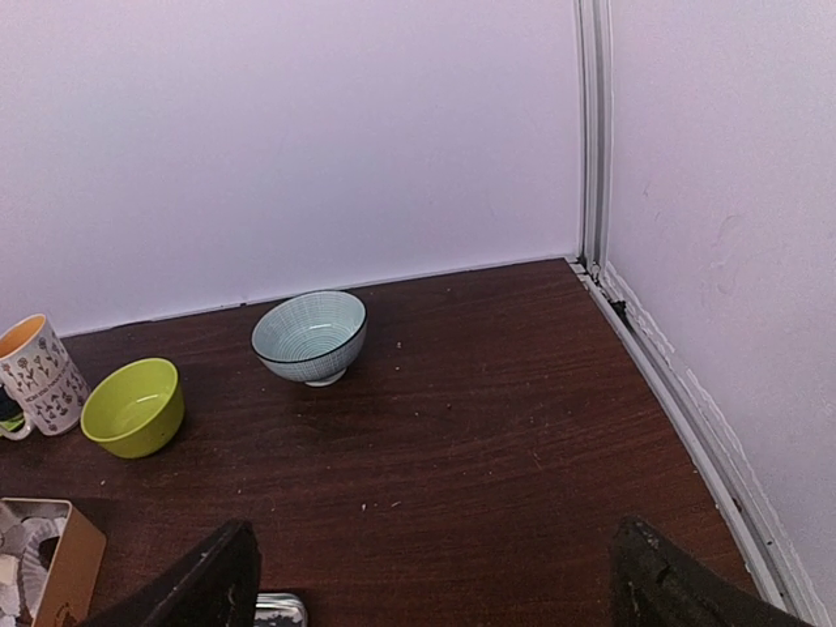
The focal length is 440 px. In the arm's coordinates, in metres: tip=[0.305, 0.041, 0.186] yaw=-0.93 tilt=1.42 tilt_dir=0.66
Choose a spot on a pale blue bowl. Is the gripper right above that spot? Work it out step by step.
Pale blue bowl: pixel (308, 338)
Where the gripper would land: below the image
Offset right in the image ≈ -0.141 m
Offset up in the image ≈ 0.305 m
Image right, in the arm's axes = (cos(yaw), sin(yaw)) = (cos(-0.93), sin(-0.93)) = (0.598, -0.802)
Image up, in the arm's axes = (-sin(yaw), cos(yaw)) = (0.802, 0.598)
Move = offset right · image right + offset up · image up = -0.141 · (0.598, -0.802) + 0.305 · (0.802, 0.598) = (0.160, 0.295) m
New position = tip + move = (0.305, 0.041) + (0.160, 0.295) = (0.465, 0.336) m
Distance to move = √(0.160² + 0.295²) = 0.336 m
Lined up (within 0.02 m)? 0.336 ≥ 0.02, so no
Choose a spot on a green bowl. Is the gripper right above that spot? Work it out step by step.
Green bowl: pixel (132, 414)
Where the gripper would land: below the image
Offset right in the image ≈ -0.332 m
Offset up in the image ≈ 0.216 m
Image right, in the arm's axes = (cos(yaw), sin(yaw)) = (cos(-0.93), sin(-0.93)) = (0.598, -0.802)
Image up, in the arm's axes = (-sin(yaw), cos(yaw)) = (0.802, 0.598)
Move = offset right · image right + offset up · image up = -0.332 · (0.598, -0.802) + 0.216 · (0.802, 0.598) = (-0.025, 0.395) m
New position = tip + move = (0.305, 0.041) + (-0.025, 0.395) = (0.280, 0.436) m
Distance to move = √((-0.025)² + 0.395²) = 0.396 m
Lined up (within 0.02 m)? 0.396 ≥ 0.02, so no
